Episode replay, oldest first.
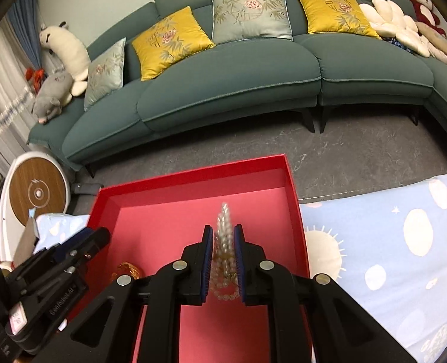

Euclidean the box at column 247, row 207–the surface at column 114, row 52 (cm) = 126
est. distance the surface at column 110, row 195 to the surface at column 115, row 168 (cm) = 102
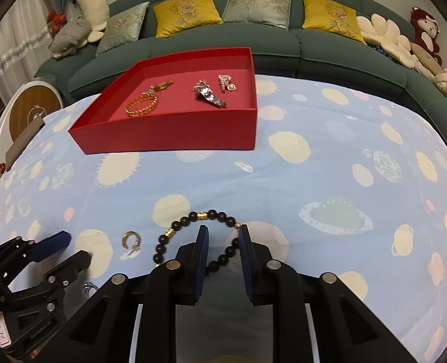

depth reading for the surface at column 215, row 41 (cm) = 64
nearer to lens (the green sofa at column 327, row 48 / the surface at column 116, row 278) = surface at column 116, row 278
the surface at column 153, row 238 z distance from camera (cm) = 14
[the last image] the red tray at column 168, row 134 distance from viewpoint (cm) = 18
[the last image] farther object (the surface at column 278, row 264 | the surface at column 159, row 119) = surface at column 159, row 119
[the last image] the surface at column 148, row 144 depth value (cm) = 19
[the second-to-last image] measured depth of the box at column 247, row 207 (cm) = 19
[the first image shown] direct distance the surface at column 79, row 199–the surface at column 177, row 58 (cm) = 112
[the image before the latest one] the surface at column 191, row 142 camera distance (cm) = 96
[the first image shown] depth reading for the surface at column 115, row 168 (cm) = 107
